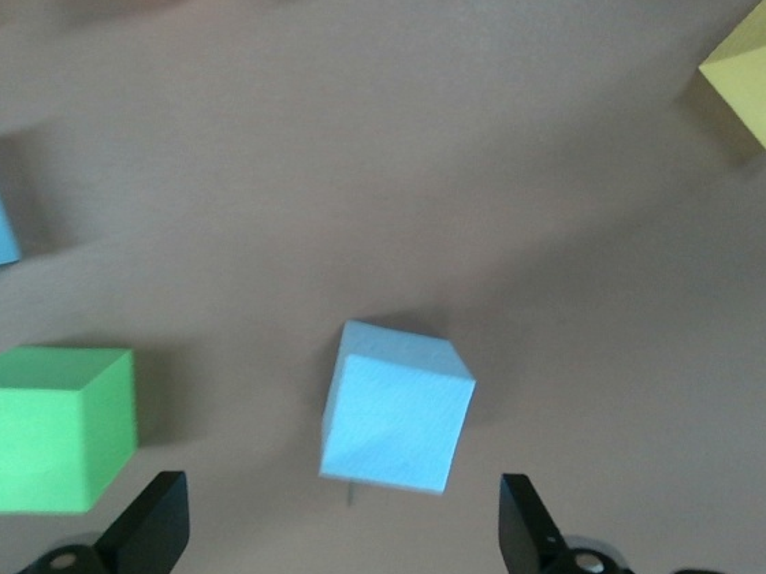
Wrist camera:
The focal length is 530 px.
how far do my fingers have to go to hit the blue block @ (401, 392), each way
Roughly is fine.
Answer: 21 millimetres to the right / 17 millimetres up / 72 millimetres forward
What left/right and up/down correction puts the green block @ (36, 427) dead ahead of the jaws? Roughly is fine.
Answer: 137 millimetres to the left / 3 millimetres up
